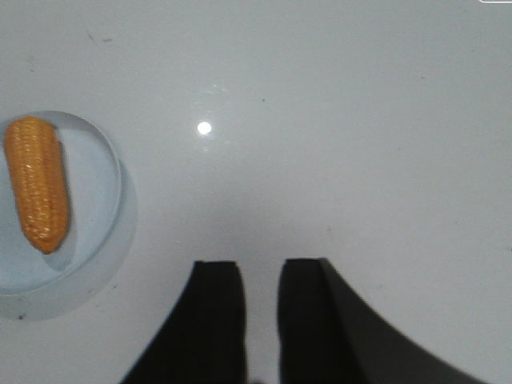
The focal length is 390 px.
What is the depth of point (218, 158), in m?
0.393
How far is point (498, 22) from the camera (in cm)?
42.1
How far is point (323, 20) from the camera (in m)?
0.443
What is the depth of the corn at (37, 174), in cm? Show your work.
Physical span ≈ 13.4 cm
Endpoints: (25, 116), (53, 250)
Span in the image = √((53 − 25)² + (250 − 116)²) = 137 px
Distance from the camera = focal length × physical span ÷ span in the image = 390 × 13.4 ÷ 137 = 38.1 cm
